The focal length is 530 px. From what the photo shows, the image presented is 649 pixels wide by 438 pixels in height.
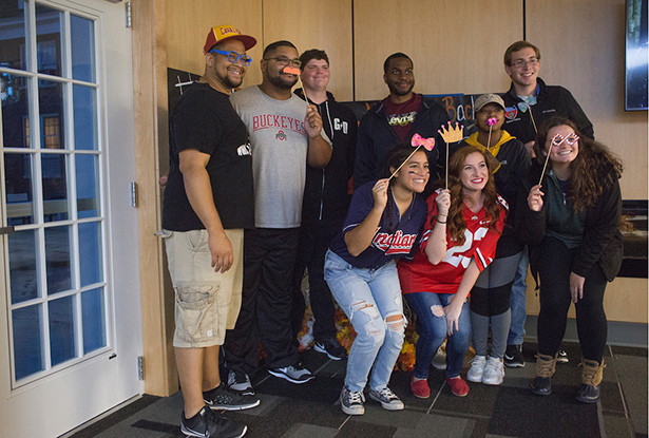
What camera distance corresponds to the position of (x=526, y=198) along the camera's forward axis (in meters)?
2.50

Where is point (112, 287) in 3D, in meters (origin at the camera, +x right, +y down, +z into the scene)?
(-0.97, 0.31, 2.44)

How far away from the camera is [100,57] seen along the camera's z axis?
2336mm

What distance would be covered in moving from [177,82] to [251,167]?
698mm

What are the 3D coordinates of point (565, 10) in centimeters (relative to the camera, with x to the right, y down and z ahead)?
(158, -137, 351)

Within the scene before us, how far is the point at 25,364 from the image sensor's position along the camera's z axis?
6.73ft

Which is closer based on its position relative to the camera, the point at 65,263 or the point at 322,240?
the point at 65,263

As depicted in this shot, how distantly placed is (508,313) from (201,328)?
4.98ft

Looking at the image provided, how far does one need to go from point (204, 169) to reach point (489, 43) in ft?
8.39

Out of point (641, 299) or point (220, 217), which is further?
point (641, 299)

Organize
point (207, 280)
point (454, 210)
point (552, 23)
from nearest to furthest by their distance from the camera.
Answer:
point (207, 280), point (454, 210), point (552, 23)

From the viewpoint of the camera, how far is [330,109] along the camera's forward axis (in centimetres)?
299

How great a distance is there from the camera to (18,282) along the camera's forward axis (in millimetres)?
2006

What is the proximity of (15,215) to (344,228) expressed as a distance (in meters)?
1.29

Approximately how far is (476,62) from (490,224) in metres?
1.71

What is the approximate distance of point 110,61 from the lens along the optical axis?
238cm

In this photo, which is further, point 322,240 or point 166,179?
point 322,240

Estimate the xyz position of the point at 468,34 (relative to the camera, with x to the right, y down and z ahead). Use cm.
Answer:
(101, -130, 377)

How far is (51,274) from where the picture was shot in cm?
215

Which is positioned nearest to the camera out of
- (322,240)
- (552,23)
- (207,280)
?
(207,280)

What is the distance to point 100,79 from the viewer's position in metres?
2.34

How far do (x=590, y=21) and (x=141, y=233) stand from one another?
306 centimetres

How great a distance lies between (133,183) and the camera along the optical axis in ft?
8.20
